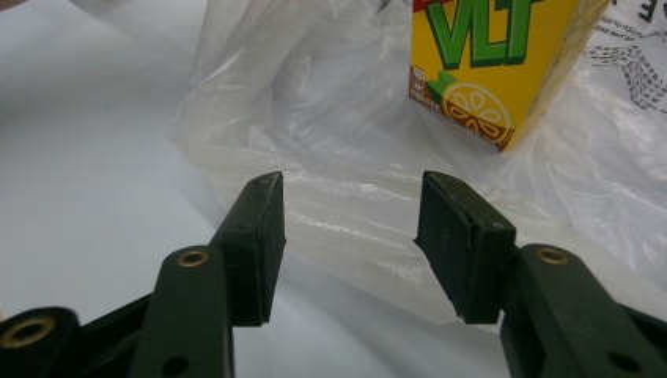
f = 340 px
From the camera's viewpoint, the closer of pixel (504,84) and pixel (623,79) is pixel (504,84).
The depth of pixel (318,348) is 0.138 m.
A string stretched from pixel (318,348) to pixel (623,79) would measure 0.200 m.
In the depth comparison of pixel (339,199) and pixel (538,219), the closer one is pixel (538,219).
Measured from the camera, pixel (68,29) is 0.304 m away.
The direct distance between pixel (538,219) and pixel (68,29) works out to 0.395 m.
